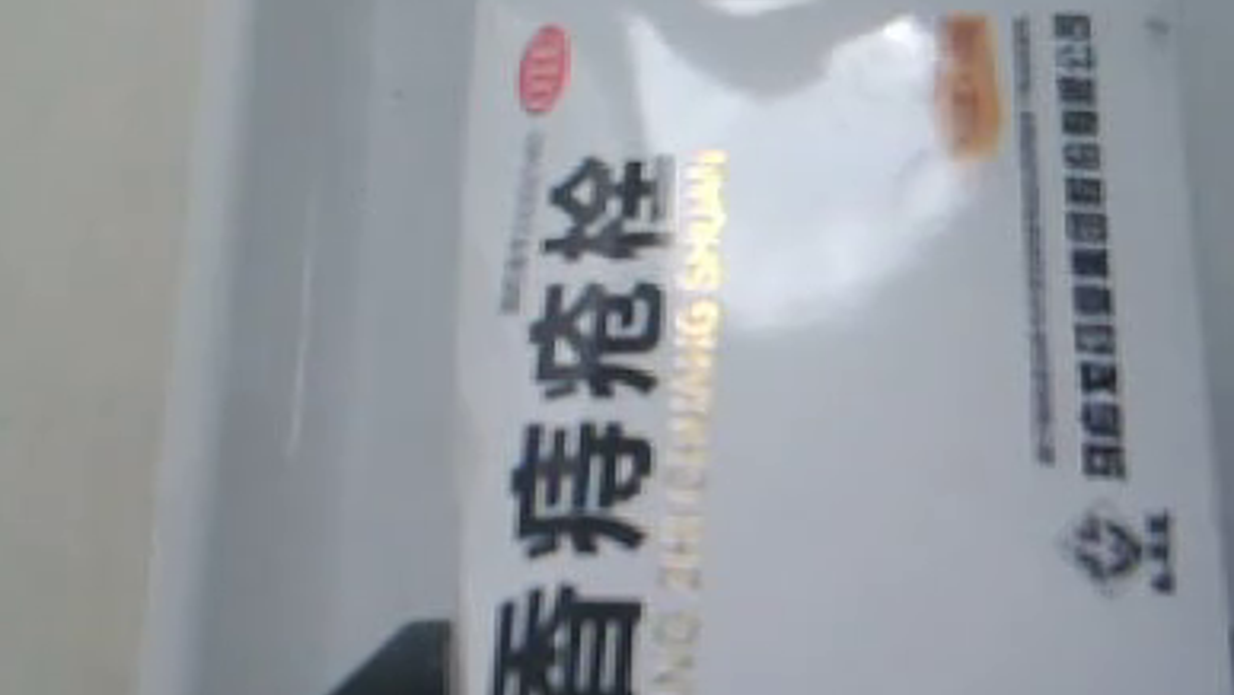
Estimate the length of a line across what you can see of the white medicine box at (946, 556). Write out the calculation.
True size ≈ 4.8 cm
Edges: (460, 556), (1219, 556)
Size in pixels = 1219 - 460 = 759 px
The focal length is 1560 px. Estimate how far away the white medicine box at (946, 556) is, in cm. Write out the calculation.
Distance = focal length * true size / size in pixels = 1560 * 4.8 / 759 = 9.9 cm
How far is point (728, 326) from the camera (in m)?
0.103
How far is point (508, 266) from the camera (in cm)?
10.6
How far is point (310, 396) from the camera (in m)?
0.202
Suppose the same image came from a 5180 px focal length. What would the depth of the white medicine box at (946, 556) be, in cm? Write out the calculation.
Distance = focal length * true size / size in pixels = 5180 * 4.8 / 759 = 32.8 cm
